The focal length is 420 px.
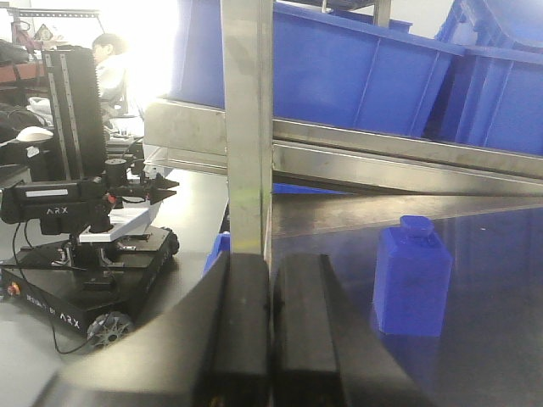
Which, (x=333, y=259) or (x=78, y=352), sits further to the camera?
(x=78, y=352)

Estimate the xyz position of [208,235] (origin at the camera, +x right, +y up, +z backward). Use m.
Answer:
(-0.272, -0.262, -2.161)

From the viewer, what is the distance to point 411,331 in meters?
0.32

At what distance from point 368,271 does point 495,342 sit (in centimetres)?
11.5

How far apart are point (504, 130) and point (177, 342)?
2.297 feet

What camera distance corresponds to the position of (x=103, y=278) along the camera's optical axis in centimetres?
145.3

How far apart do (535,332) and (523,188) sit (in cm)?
34.7

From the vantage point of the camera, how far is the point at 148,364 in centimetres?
6.4

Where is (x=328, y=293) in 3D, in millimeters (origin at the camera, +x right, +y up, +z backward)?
(15, -24, -94)

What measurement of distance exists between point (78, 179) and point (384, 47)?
1.35 metres

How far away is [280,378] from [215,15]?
24.07 inches

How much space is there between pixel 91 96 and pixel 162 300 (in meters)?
0.85

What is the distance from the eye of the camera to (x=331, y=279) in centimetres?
10.1

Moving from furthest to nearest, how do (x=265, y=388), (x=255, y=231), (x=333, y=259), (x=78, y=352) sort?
(x=78, y=352)
(x=255, y=231)
(x=333, y=259)
(x=265, y=388)

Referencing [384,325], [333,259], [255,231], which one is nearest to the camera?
[384,325]

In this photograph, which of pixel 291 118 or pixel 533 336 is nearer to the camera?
pixel 533 336

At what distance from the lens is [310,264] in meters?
0.11

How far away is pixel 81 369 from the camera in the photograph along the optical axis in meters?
0.06

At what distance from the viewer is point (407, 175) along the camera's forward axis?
602 mm

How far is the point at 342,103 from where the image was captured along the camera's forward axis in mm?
679

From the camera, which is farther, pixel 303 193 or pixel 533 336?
pixel 303 193

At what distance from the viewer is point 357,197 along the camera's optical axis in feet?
1.94

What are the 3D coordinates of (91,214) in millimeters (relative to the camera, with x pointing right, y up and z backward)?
(-643, -115, -1597)
